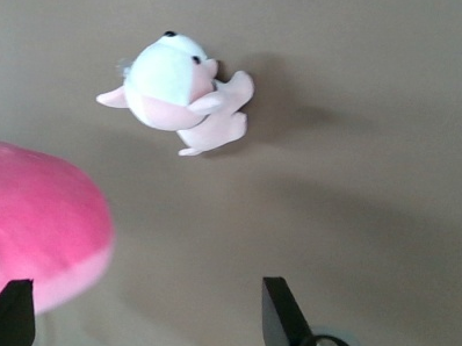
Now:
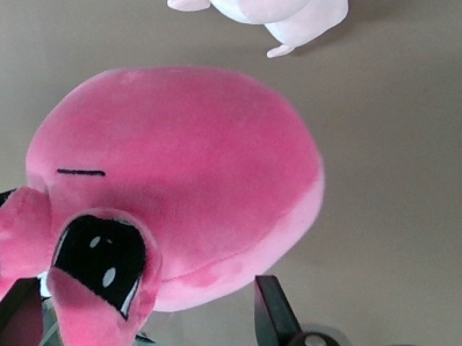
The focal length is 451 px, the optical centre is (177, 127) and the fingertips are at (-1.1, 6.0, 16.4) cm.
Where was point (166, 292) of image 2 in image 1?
out of view
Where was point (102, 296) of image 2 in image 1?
out of view
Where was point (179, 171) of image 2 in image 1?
[13, 221]
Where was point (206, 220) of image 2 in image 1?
[21, 256]
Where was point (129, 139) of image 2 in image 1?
out of view
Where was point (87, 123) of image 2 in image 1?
out of view
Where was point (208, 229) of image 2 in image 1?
[21, 263]
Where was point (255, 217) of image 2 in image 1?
[54, 263]
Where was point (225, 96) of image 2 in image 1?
[60, 182]
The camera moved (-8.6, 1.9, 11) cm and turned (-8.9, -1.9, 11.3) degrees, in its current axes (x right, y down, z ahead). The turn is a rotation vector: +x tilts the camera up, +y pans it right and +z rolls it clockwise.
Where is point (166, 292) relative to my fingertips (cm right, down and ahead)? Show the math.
Same point in image 1: out of view, so can't triangulate
Depth: about 19.5 cm
Right of the camera = (x - centre x) * depth / focal length = (166 - 177) * 19.5 / 451 = -0.5 cm
Down from the camera = (y - centre y) * depth / focal length = (292 - 127) * 19.5 / 451 = 7.1 cm
Offset = (right, down, depth) - fingertips = (-0.5, 7.1, 19.5) - (-1.1, 6.0, 16.4) = (0.6, 1.1, 3.1) cm
Between the fingers? no
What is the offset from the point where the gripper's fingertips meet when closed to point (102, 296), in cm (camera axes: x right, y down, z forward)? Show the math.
Same point in image 1: out of view, so can't triangulate
Depth: about 16.0 cm
Right of the camera = (x - centre x) * depth / focal length = (102 - 177) * 16.0 / 451 = -2.7 cm
Down from the camera = (y - centre y) * depth / focal length = (296 - 127) * 16.0 / 451 = 6.0 cm
Offset = (right, down, depth) - fingertips = (-2.7, 6.0, 16.0) - (-1.1, 6.0, 16.4) = (-1.6, 0.0, -0.4) cm
Between the fingers? yes
